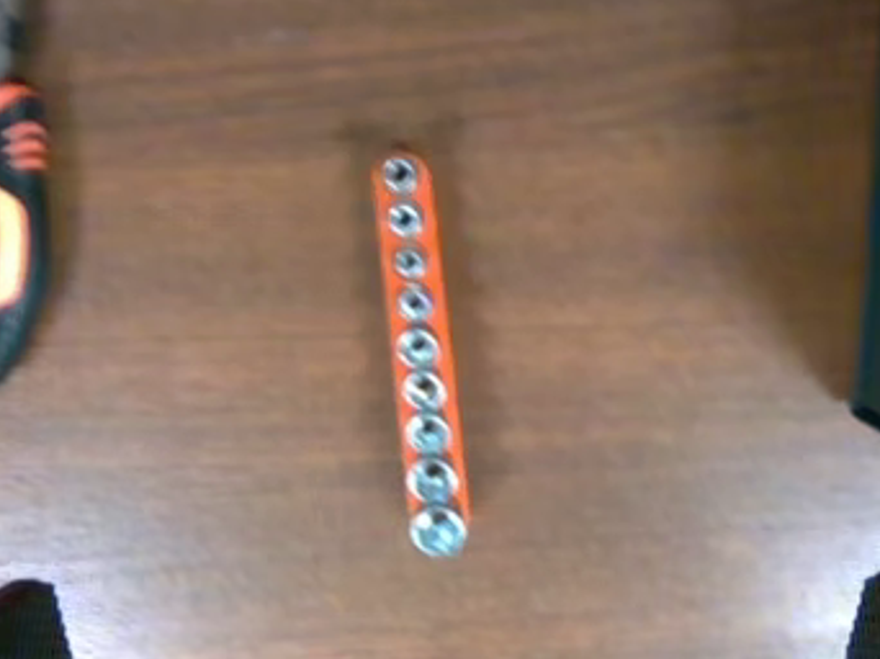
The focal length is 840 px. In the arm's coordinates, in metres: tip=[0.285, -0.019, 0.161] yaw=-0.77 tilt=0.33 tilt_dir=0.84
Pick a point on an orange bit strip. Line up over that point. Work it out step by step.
Orange bit strip: pixel (418, 351)
Spot straight below the gripper: (470, 362)
Gap right in the image ≈ -0.015 m
Gap up in the image ≈ 0.006 m
Image right, in the arm's axes = (cos(yaw), sin(yaw)) = (cos(-0.77), sin(-0.77)) = (0.718, -0.696)
Image up, in the arm's axes = (-sin(yaw), cos(yaw)) = (0.696, 0.718)
Move = gap right × image right + gap up × image up = -0.015 × (0.718, -0.696) + 0.006 × (0.696, 0.718) = (-0.007, 0.015) m
Target = tip + move = (0.285, -0.019) + (-0.007, 0.015) = (0.278, -0.004) m
Distance to move = √((-0.007)² + 0.015²) = 0.017 m
Already lined up (within 0.02 m)? 0.017 < 0.02, so yes
